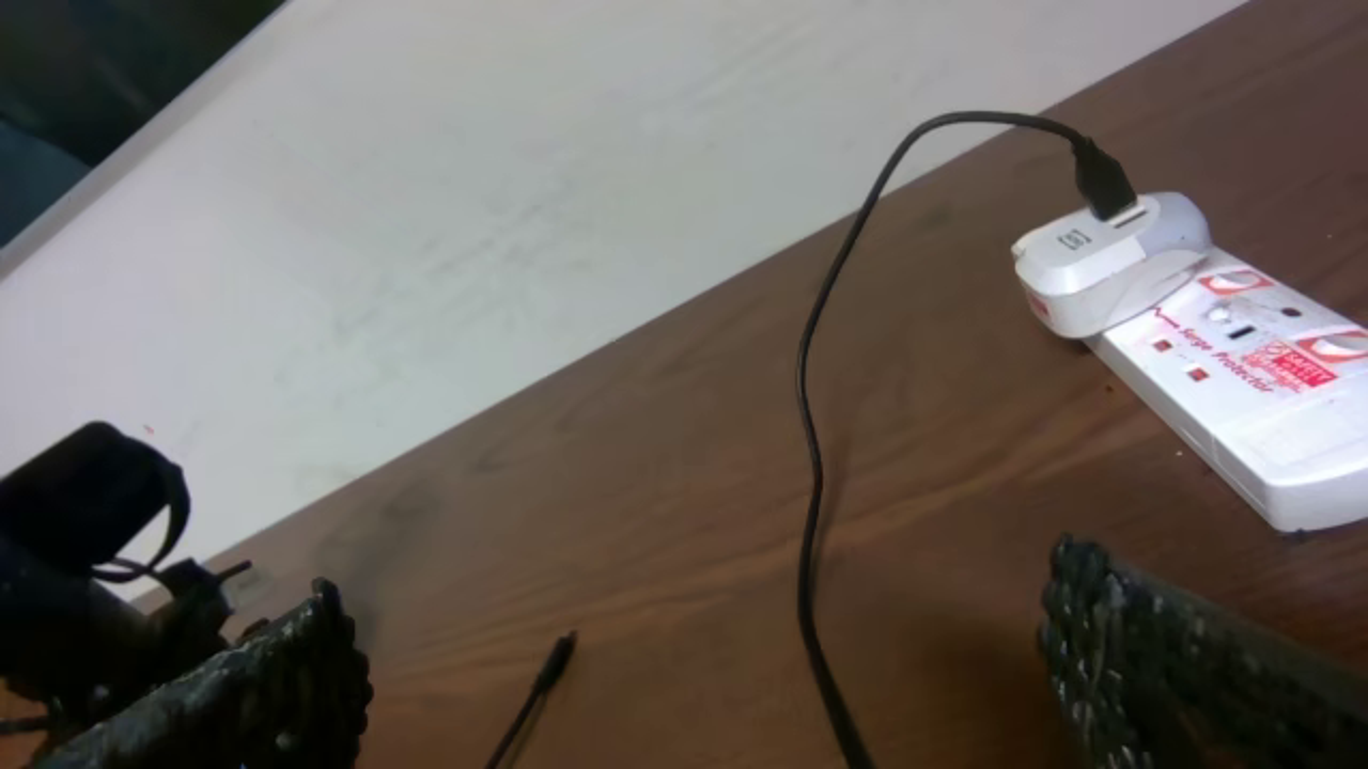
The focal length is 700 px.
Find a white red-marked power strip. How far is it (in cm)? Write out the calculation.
Position in the image: (1236, 355)
Edges: (1199, 454), (1339, 314)
Apparent span = √((1339 − 1199)² + (454 − 314)²) = 198 px
Physical span ≈ 6.7 cm
Depth = focal length × physical span ÷ apparent span = 700 × 6.7 ÷ 198 = 23.7 cm
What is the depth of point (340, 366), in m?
0.685
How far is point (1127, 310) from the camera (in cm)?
28.6
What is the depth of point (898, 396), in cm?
37.1
